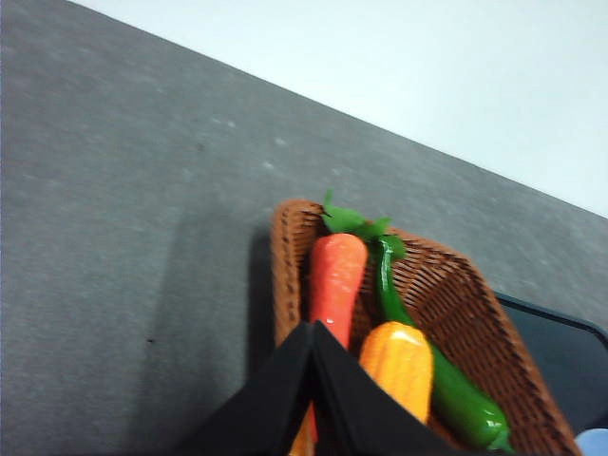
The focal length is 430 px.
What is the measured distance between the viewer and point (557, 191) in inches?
36.70

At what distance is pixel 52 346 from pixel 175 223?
0.14 meters

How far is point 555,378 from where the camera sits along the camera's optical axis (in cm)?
41.9

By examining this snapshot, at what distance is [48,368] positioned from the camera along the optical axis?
231 millimetres

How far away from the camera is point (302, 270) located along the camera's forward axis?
0.34 meters

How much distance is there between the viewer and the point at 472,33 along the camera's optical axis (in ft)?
2.29

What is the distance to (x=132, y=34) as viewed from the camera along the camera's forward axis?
0.62 metres

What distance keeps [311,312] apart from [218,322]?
6.6 centimetres

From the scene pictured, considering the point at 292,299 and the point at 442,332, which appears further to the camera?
the point at 442,332

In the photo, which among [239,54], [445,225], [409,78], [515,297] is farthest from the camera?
[409,78]

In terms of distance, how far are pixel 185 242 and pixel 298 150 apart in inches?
10.27

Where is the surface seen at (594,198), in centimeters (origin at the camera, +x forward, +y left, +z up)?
(95.6, -61.2, 6.5)

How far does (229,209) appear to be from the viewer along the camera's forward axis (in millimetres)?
404

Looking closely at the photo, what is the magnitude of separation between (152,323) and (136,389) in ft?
0.15

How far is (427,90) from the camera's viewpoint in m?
0.75

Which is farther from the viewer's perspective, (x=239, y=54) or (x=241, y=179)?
(x=239, y=54)

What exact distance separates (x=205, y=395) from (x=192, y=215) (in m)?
0.17

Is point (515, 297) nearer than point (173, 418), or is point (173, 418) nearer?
point (173, 418)

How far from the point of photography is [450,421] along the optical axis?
11.39 inches

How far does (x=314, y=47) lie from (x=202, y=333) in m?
0.54

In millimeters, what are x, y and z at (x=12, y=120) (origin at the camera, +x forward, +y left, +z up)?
(367, 258, 91)

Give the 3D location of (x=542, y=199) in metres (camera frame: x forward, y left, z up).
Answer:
(0.891, -0.465, 0.056)

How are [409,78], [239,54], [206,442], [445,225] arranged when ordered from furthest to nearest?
[409,78]
[239,54]
[445,225]
[206,442]
